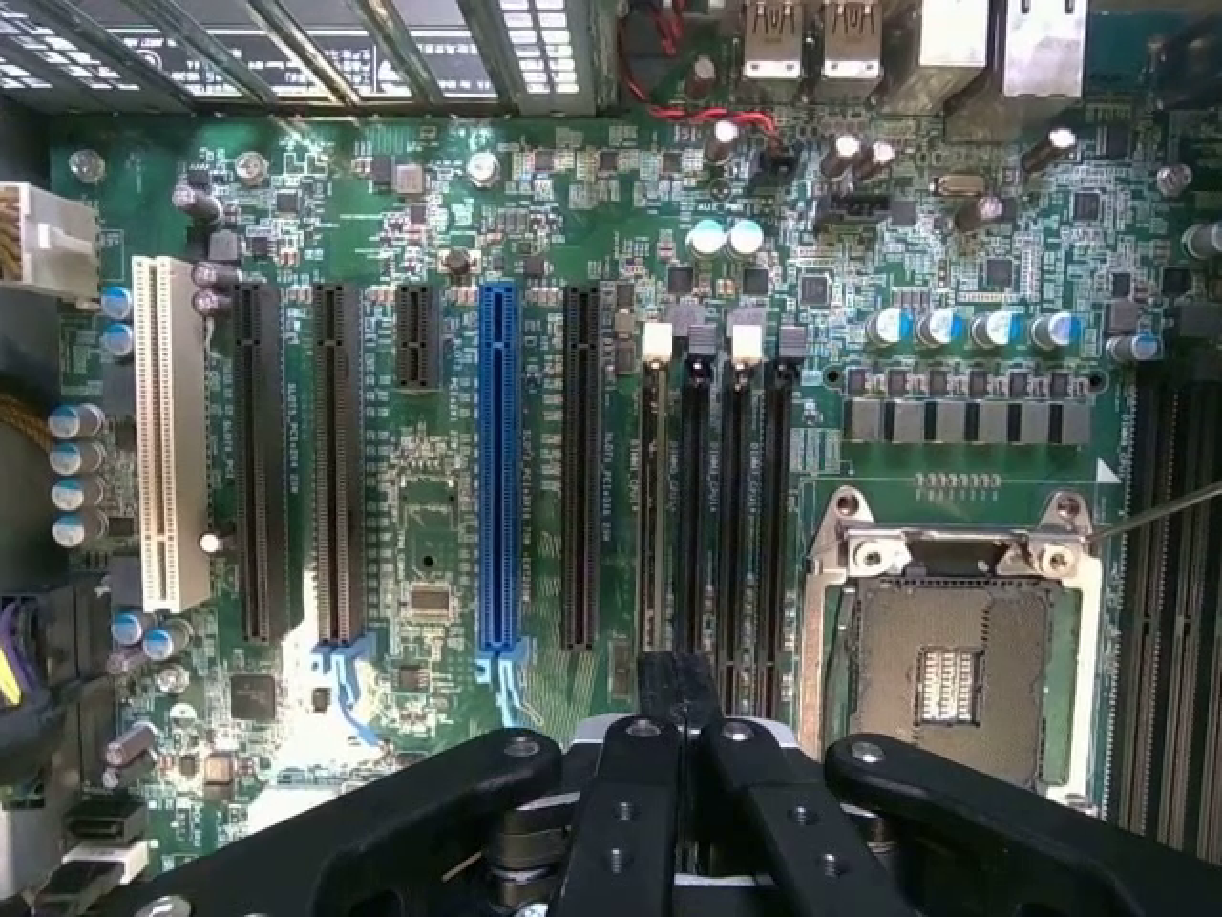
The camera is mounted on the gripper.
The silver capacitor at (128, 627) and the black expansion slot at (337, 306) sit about 97 mm from each other.
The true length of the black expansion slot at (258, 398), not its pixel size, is 88 mm.
